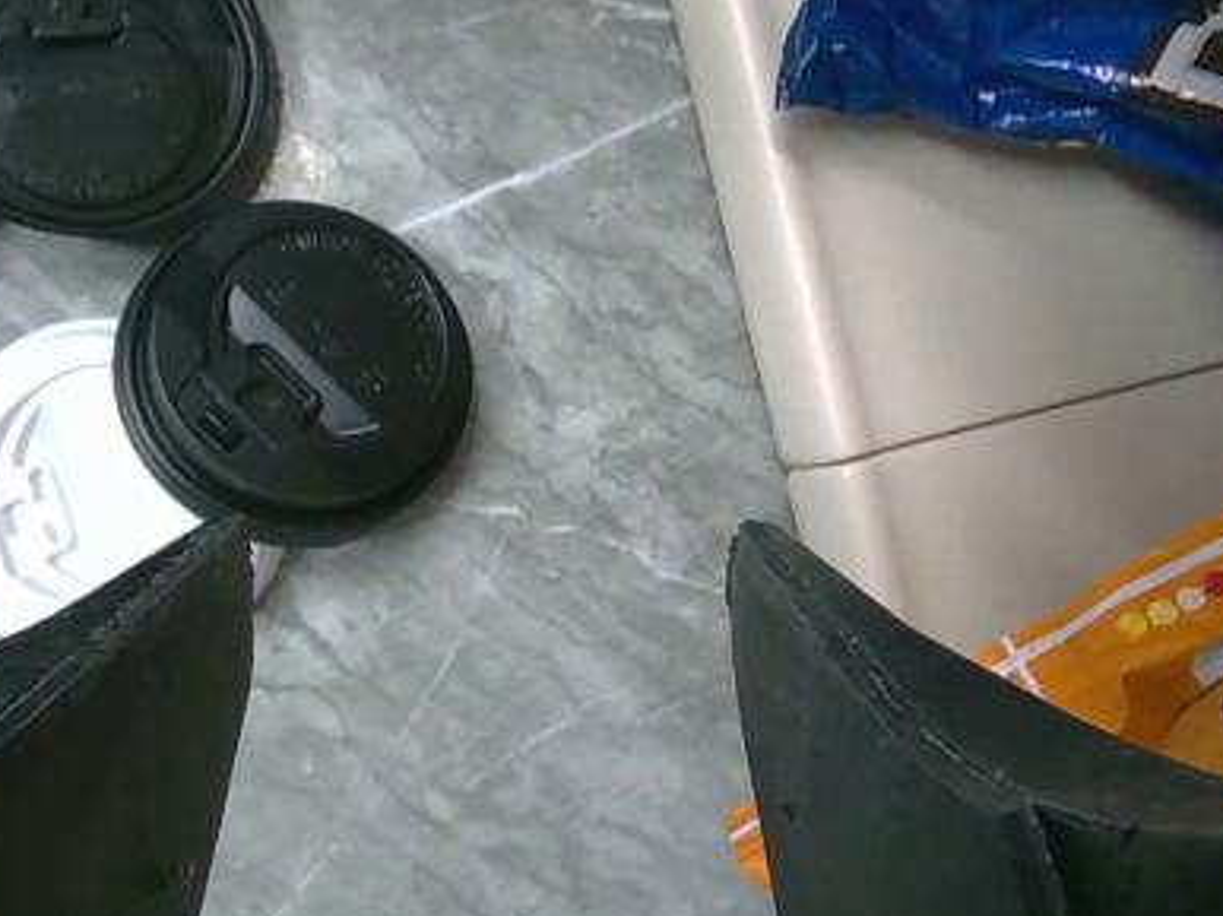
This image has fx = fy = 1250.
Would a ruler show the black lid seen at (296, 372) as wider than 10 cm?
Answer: No.
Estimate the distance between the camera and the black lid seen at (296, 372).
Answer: 30.4 cm.
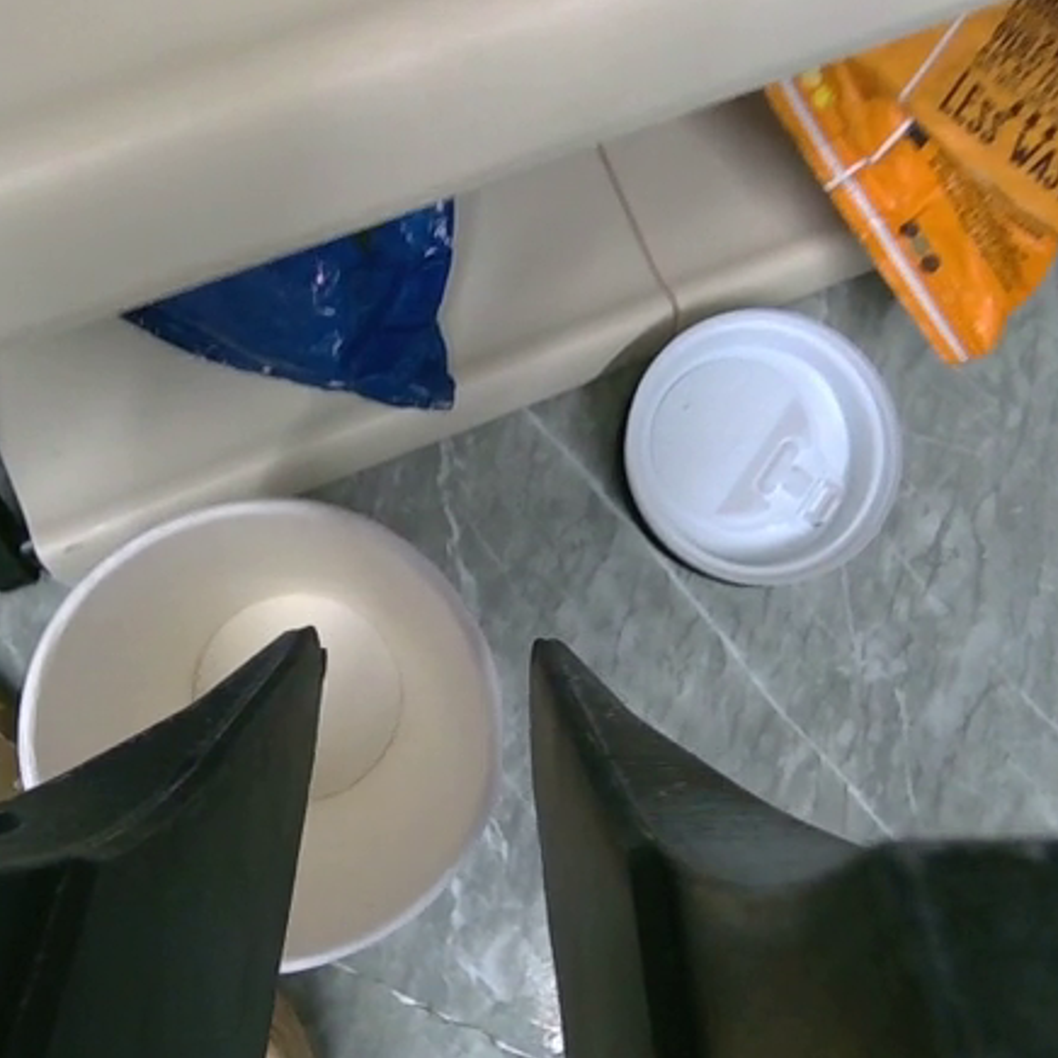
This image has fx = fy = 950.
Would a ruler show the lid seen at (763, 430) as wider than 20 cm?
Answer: No.
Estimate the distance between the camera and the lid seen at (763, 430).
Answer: 32.5 cm.
